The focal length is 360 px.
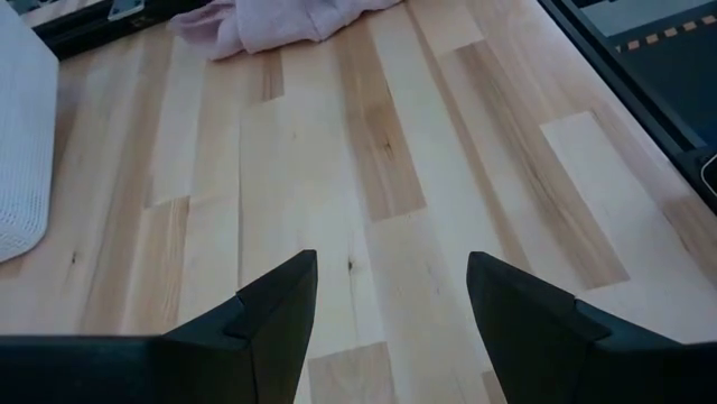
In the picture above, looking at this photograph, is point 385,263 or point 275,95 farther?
point 275,95

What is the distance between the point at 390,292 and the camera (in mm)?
217

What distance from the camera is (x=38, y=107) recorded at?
350 millimetres

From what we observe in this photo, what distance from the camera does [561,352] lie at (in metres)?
0.07

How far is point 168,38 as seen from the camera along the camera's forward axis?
17.21 inches

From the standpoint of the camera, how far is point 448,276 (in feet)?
0.70

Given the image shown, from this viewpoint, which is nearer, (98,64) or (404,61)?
(404,61)

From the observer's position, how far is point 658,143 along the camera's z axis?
0.22 meters

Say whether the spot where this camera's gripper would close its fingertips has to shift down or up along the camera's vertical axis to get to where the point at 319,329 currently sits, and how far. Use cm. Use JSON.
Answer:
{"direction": "down", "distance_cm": 5.5}

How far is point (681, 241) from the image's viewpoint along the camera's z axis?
192 millimetres

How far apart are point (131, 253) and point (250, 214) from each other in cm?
10.2

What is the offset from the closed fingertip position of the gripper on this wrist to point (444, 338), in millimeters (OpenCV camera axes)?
(35, 53, 88)

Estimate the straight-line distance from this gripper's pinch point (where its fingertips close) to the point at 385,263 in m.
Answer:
0.12

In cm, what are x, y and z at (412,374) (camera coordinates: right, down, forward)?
(2.7, 9.0, 19.3)

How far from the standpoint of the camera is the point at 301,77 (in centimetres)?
33.7

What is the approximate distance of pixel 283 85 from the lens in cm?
33.7

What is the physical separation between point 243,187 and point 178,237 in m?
0.06

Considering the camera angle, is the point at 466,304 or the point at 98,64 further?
the point at 98,64

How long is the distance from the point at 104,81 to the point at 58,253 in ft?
0.75

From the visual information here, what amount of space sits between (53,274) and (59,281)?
11mm

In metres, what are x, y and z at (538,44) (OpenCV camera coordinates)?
(0.139, -0.127, 0.284)

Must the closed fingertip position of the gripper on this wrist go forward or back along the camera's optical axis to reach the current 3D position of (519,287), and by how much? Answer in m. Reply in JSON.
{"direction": "back", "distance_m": 0.030}

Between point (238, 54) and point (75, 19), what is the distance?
274 mm

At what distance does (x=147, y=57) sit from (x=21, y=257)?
0.25 meters

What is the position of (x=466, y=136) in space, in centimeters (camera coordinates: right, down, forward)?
(7.5, -4.9, 25.8)

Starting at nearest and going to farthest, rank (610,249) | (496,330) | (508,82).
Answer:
(496,330)
(610,249)
(508,82)

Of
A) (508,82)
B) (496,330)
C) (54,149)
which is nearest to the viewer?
(496,330)
